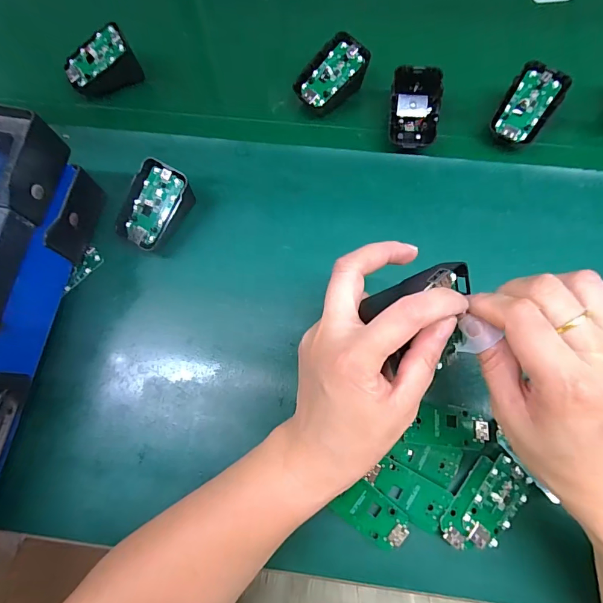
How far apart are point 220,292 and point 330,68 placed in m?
0.233

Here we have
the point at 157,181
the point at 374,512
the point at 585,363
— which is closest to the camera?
the point at 585,363

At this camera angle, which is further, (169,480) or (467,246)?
(467,246)

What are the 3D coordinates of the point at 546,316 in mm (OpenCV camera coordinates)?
(113, 7, 174)

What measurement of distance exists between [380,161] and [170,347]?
0.245 m

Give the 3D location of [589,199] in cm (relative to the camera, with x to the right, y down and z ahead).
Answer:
(25.4, -9.0, 33.3)

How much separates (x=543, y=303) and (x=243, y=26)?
1033 mm

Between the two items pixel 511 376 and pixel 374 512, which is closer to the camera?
pixel 511 376

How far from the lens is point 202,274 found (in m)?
0.326

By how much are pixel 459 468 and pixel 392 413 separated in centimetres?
12.7

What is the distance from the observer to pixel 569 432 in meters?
0.168

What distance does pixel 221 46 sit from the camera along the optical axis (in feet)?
2.997

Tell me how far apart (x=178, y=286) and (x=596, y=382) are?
286 millimetres

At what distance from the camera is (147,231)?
313 mm

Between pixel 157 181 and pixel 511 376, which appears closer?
pixel 511 376

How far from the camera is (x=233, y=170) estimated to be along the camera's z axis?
0.347 metres

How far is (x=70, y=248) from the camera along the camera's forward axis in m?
0.308

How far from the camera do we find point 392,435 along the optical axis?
19.2 centimetres

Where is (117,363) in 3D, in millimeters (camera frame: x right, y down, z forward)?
(-150, 51, 307)

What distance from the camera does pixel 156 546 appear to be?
0.222 m

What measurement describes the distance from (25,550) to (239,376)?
587 mm

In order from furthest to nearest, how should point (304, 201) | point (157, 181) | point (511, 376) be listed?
point (304, 201) → point (157, 181) → point (511, 376)

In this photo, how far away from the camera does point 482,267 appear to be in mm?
326
